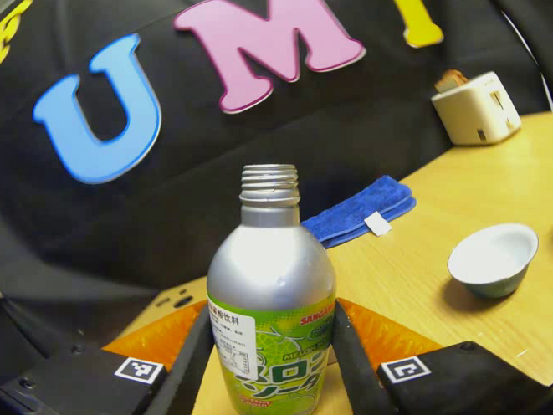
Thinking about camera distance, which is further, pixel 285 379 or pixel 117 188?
pixel 117 188

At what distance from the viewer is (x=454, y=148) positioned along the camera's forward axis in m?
0.539

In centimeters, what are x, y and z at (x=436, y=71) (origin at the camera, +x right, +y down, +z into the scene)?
(38.6, -35.1, 47.3)

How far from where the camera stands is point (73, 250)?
0.497 metres

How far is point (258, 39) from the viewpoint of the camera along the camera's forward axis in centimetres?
40.4

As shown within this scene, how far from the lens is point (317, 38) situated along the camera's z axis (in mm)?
415

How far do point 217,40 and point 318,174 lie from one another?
0.355m

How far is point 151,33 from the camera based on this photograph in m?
0.375

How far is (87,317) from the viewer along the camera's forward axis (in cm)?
55.3

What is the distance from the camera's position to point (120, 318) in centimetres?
56.9

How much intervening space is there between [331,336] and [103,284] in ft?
2.075

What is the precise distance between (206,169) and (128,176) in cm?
15.9

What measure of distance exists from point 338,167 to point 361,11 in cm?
41.1

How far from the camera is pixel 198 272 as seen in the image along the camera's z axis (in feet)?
1.828

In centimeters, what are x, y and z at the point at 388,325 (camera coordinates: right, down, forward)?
(5.2, 6.4, 10.6)

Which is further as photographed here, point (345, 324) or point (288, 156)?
point (288, 156)

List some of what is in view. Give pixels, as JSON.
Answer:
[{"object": "silver water bottle", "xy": [271, 276]}, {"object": "white teacup", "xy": [493, 258]}]

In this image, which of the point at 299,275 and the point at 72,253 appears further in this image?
the point at 72,253
